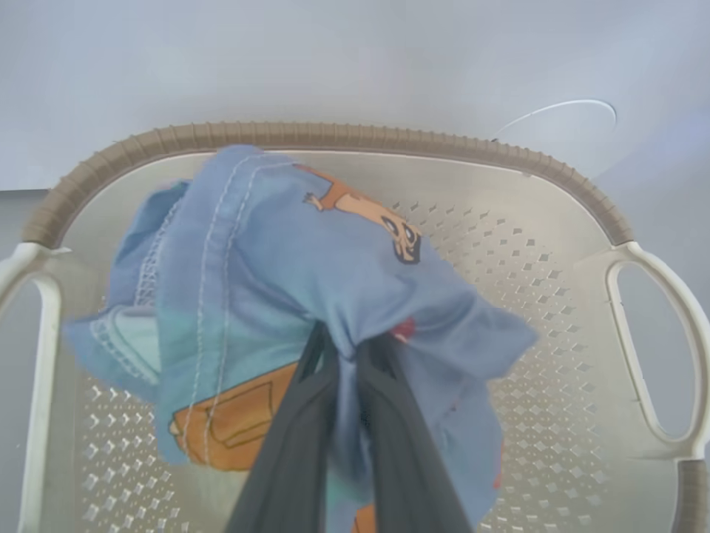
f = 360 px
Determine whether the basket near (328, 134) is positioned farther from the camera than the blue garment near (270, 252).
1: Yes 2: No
1
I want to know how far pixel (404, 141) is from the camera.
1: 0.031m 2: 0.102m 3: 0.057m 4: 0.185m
4
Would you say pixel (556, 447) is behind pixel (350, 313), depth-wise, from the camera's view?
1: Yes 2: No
1
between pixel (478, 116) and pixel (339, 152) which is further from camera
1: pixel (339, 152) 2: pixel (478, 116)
2
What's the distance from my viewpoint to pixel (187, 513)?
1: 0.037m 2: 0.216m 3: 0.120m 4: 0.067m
2
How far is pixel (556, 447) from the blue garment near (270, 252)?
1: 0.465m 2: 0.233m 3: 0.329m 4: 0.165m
2
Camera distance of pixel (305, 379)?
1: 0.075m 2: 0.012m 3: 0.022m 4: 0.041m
1
